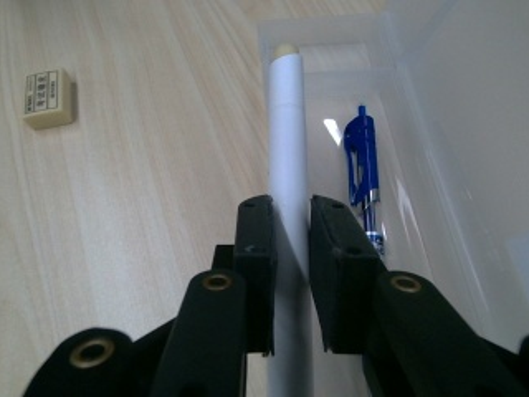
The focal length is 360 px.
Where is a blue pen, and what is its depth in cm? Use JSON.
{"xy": [361, 136], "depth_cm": 18.4}
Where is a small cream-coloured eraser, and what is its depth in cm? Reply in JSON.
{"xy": [48, 106], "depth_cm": 19.4}
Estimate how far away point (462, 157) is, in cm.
15.2
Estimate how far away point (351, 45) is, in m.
0.226
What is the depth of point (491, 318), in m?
0.137
